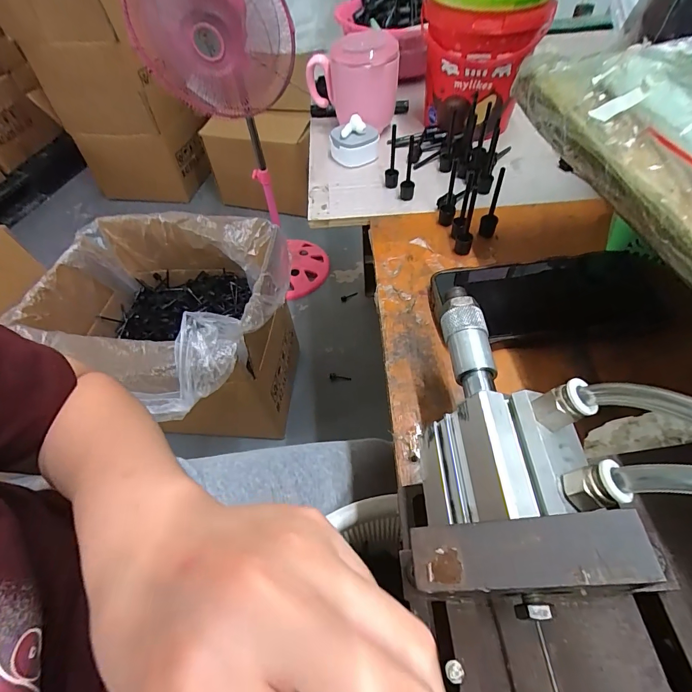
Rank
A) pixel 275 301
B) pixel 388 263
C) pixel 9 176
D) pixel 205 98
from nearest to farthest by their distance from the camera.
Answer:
pixel 388 263 → pixel 275 301 → pixel 205 98 → pixel 9 176

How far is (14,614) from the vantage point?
0.594 ft

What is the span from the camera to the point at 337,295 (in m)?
1.301

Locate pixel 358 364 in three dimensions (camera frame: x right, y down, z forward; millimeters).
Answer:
(38, 55, 1132)

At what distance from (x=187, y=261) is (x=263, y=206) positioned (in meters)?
0.722

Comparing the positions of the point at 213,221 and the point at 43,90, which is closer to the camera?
the point at 213,221

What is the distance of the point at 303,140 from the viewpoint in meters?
1.262

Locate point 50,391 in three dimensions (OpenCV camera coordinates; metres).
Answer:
(-0.181, 0.028, 0.233)

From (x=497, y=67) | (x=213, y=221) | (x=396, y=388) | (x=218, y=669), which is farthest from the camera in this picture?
(x=213, y=221)

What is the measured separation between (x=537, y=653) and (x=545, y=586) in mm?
72

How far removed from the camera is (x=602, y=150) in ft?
0.645

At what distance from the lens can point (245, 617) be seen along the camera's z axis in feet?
0.304

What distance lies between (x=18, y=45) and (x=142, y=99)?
58.0 centimetres

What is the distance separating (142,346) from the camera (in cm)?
65.0

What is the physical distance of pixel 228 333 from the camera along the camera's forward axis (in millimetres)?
636

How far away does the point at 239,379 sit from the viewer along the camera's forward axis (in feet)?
2.543

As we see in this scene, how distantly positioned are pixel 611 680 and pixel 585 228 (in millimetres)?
339

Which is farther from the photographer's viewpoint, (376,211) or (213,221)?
(213,221)

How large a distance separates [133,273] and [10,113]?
144.7 centimetres

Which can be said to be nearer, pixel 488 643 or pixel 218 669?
pixel 218 669

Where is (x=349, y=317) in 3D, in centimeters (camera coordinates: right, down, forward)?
(1.2, -9.3, 124.0)

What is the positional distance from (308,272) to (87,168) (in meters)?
1.251

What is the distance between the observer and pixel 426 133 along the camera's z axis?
18.34 inches
